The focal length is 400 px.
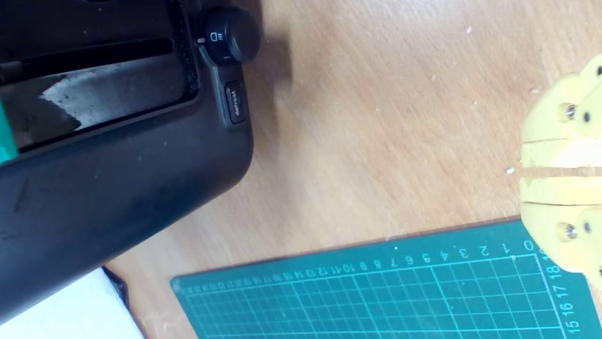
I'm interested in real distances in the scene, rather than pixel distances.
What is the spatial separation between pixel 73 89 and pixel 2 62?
32mm

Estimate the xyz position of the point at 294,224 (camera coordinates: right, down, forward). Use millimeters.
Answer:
(-6, 50, 369)

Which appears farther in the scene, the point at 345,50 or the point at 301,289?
the point at 301,289

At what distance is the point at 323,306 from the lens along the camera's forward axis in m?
0.381

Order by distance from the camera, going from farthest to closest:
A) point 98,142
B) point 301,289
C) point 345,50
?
1. point 301,289
2. point 345,50
3. point 98,142

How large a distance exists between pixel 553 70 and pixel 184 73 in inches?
8.54

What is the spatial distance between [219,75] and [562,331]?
0.290 m

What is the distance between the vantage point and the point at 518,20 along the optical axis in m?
0.234

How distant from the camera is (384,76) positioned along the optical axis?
284mm

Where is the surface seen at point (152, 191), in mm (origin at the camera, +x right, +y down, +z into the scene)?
(-89, 13, 242)

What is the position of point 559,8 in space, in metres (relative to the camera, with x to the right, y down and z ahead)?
(0.139, -0.087, 0.223)

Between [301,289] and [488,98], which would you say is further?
[301,289]

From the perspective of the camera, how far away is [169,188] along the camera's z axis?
0.252 m

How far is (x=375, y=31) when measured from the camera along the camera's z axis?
0.277 m

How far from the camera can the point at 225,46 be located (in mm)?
258

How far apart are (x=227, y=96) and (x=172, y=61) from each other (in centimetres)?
4.7

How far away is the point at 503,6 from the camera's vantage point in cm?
23.6

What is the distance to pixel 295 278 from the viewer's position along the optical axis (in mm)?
389

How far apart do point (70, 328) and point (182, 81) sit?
0.427 m

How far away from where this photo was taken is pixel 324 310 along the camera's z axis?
382 mm

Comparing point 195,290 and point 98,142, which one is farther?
point 195,290

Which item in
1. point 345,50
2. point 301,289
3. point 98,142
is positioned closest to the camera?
point 98,142

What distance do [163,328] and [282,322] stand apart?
0.728 ft
